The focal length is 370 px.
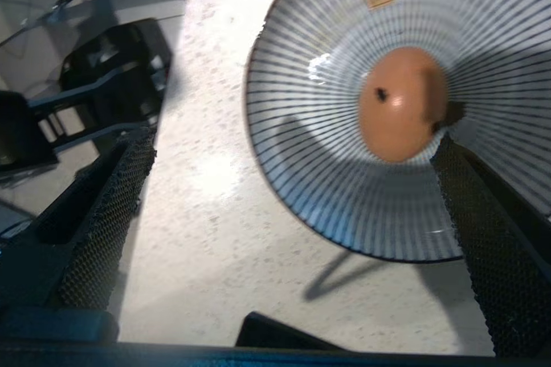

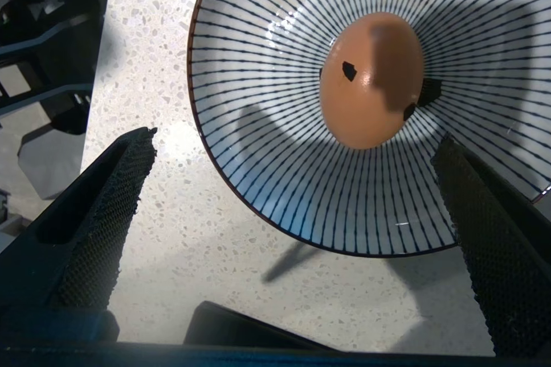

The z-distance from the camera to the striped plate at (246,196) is 0.19 m.
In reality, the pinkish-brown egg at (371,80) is 0.04 m wide.
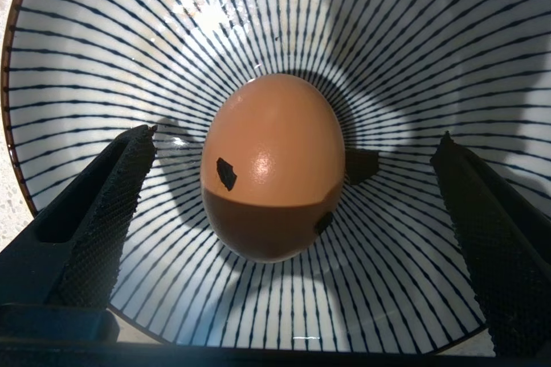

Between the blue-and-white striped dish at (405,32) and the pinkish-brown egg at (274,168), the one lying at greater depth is the blue-and-white striped dish.
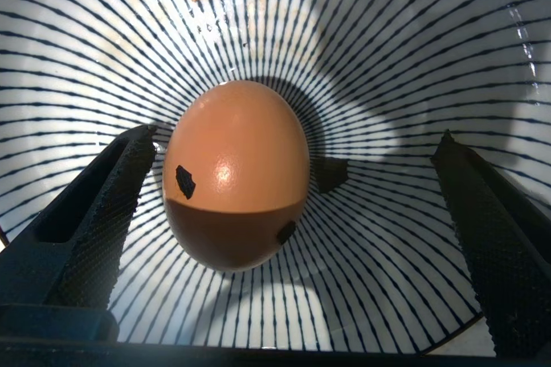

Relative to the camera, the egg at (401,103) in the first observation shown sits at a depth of 0.17 m.
